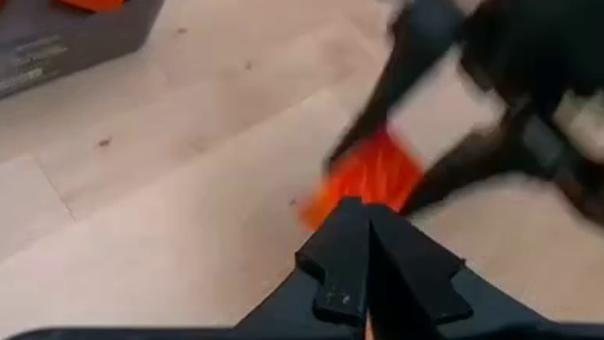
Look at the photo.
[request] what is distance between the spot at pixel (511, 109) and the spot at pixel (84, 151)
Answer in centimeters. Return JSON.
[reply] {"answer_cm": 22.9}
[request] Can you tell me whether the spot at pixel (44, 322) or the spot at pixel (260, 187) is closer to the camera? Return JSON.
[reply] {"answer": "spot at pixel (44, 322)"}
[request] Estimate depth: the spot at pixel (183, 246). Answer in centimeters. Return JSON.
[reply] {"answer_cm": 29.1}
